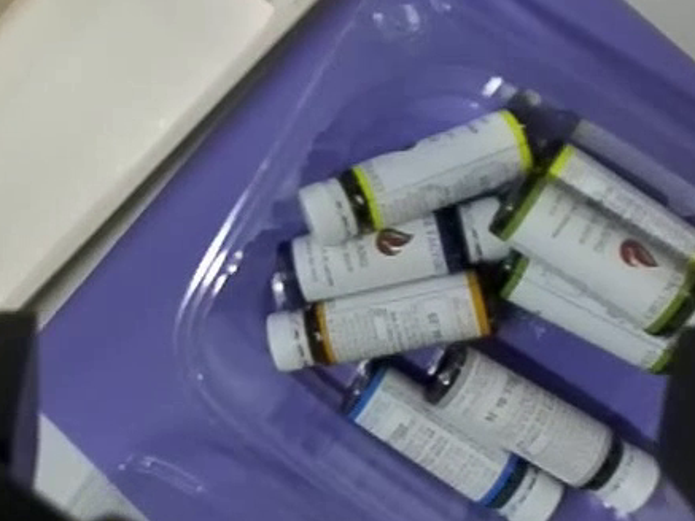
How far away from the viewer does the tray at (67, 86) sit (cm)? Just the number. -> 43.4
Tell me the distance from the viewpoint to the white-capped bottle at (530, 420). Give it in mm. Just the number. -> 411
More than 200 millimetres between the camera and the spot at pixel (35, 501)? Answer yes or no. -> no
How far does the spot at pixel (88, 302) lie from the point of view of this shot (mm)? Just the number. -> 449
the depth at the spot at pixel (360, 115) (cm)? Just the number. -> 42.7
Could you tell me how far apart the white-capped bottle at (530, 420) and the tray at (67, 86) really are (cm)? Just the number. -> 20.6
